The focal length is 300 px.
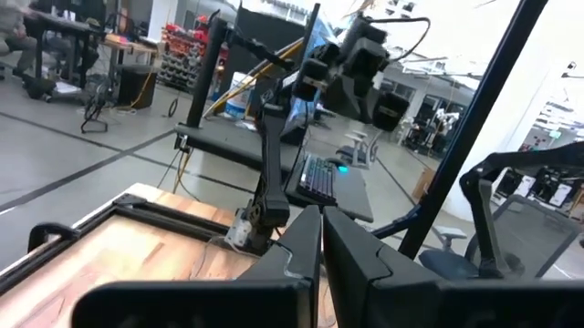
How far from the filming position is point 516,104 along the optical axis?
341.3 centimetres

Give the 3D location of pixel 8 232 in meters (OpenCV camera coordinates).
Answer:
(-1.682, 0.385, 1.722)

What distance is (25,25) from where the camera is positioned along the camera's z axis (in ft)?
11.180

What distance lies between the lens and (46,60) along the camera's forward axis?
364.8 cm

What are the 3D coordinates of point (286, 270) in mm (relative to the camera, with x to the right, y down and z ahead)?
(-2, 21, 61)

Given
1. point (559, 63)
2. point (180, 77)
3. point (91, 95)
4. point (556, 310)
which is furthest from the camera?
point (180, 77)

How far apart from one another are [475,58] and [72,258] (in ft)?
16.884

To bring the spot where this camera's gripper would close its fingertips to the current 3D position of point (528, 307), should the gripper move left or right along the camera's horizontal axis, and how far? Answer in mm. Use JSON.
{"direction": "right", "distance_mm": 18}

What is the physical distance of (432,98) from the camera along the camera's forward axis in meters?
4.679

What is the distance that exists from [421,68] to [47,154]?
4858 mm

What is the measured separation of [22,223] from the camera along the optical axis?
182.5 centimetres

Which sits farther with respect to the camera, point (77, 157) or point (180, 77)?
point (180, 77)

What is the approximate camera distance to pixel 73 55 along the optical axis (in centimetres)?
372.4

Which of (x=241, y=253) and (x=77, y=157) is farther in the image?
(x=77, y=157)

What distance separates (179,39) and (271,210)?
188.82 inches

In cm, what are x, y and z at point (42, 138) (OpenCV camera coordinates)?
(-254.8, -29.7, 295.3)

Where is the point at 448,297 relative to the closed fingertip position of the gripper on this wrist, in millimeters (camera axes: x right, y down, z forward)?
(8, -3, -75)

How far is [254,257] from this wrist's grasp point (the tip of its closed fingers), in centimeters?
69.8

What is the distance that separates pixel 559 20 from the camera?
324.3 centimetres

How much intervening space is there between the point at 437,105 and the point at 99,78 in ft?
16.284

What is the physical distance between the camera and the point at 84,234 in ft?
2.166

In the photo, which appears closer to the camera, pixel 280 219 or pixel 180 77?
pixel 280 219

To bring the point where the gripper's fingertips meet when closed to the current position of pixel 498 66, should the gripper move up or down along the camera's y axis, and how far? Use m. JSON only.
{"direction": "up", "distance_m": 0.195}

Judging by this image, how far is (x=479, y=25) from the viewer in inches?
164.43

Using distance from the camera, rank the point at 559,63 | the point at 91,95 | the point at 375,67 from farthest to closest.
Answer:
1. the point at 91,95
2. the point at 559,63
3. the point at 375,67

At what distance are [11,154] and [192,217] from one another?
8.907ft

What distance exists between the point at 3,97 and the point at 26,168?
1.819m
